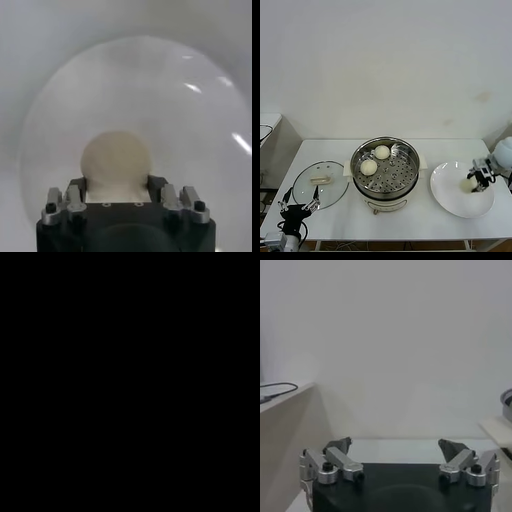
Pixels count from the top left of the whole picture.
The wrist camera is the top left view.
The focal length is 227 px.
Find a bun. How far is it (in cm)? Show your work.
Pixel: (114, 160)
Endpoints: (81, 167), (150, 167)
Apparent size = 150 - 81 = 69 px
Actual size ≈ 7.2 cm
Depth = focal length × actual size / apparent size = 227 × 7.2 / 69 = 23.7 cm
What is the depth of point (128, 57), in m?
0.277
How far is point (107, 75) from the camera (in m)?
0.280
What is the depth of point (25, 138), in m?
0.267
